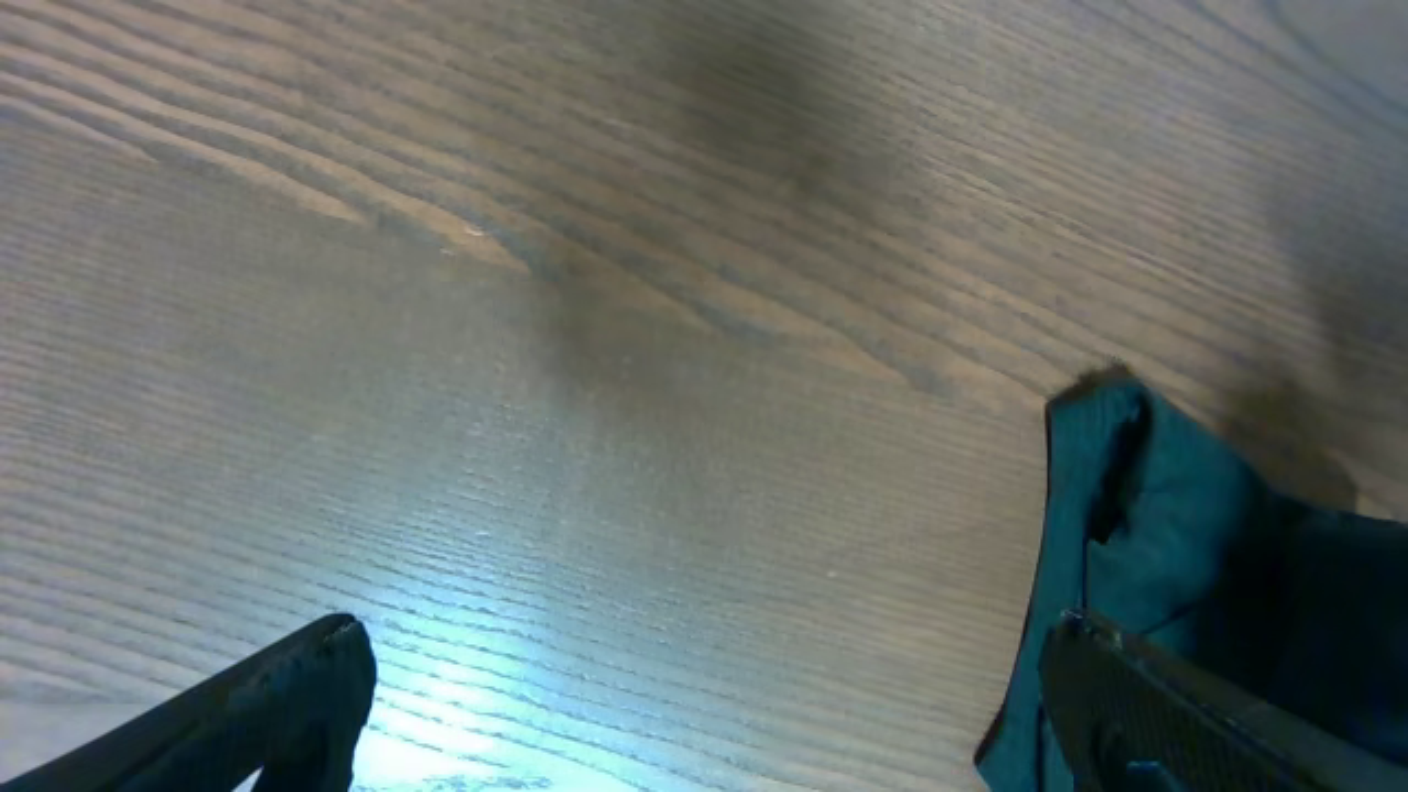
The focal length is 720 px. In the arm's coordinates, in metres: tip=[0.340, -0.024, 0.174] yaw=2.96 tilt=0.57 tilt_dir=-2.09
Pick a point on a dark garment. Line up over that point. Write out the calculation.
Dark garment: pixel (1255, 579)
Where the gripper would land: (608, 522)
Offset right in the image ≈ 0.295 m
Offset up in the image ≈ -0.030 m
Image right, in the arm's axes = (cos(yaw), sin(yaw)) = (cos(2.96), sin(2.96)) = (-0.984, 0.181)
Image up, in the arm's axes = (-sin(yaw), cos(yaw)) = (-0.181, -0.984)
Move = offset right · image right + offset up · image up = 0.295 · (-0.984, 0.181) + (-0.030) · (-0.181, -0.984) = (-0.285, 0.083) m
Goal = tip + move = (0.340, -0.024) + (-0.285, 0.083) = (0.055, 0.059) m
Distance to move = √((-0.285)² + 0.083²) = 0.297 m
Lined up already (within 0.02 m)? 0.297 ≥ 0.02, so no
